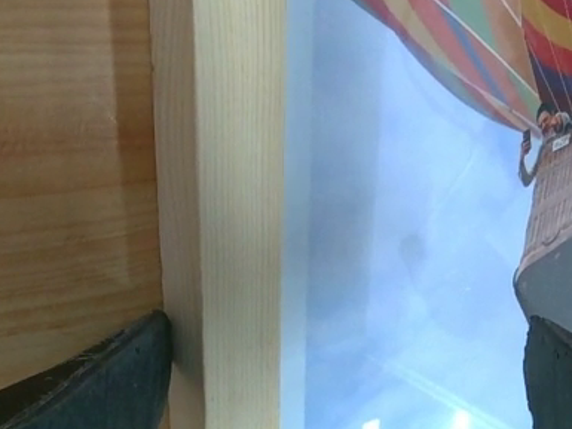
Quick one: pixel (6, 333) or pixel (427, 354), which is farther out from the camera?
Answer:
It's pixel (427, 354).
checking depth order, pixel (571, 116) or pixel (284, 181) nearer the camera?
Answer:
It looks like pixel (284, 181) is nearer.
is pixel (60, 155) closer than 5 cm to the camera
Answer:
No
